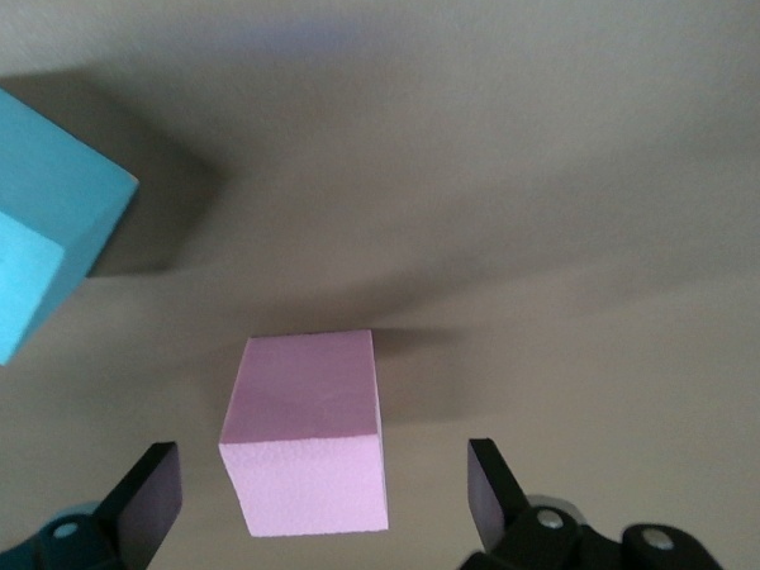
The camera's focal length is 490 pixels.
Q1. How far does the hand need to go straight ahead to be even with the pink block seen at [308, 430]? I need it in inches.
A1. 0.6 in

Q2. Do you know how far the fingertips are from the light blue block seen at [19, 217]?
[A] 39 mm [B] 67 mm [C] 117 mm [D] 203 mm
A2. [C]

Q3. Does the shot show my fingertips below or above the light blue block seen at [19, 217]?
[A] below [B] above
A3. [A]

